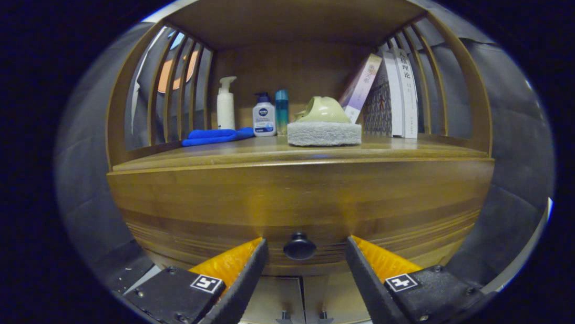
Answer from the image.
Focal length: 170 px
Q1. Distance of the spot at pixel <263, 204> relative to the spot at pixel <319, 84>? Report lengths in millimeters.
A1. About 441mm.

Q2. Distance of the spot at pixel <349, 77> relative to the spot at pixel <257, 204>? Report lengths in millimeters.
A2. About 475mm.

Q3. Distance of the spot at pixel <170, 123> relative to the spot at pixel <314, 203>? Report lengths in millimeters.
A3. About 361mm.

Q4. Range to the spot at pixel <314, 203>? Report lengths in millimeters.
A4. 127mm.

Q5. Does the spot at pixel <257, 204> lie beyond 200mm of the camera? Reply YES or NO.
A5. NO.

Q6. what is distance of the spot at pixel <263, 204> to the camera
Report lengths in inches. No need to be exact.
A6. Roughly 5in.

